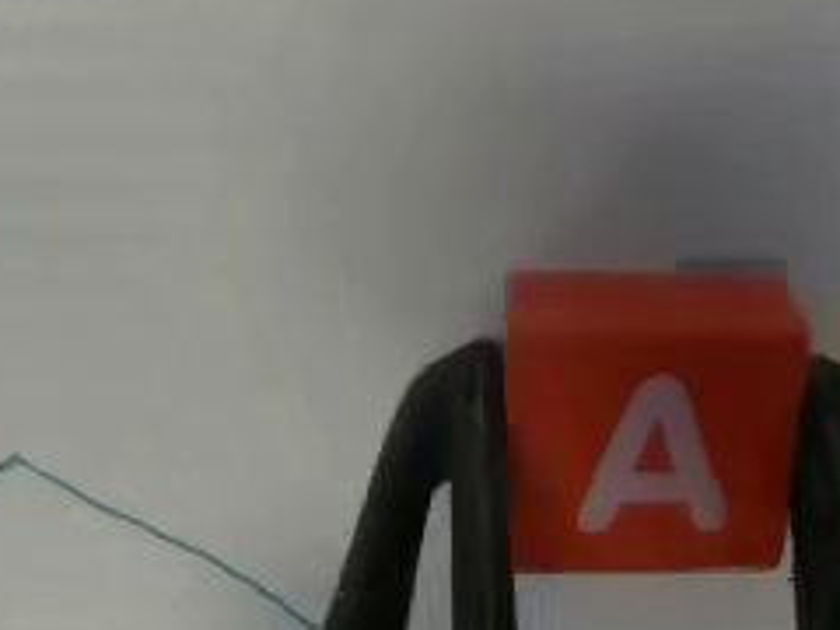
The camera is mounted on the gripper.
[request] Find the true width of the block at column 659, row 362. No need to be exact.
[reply] 3 cm, roughly.
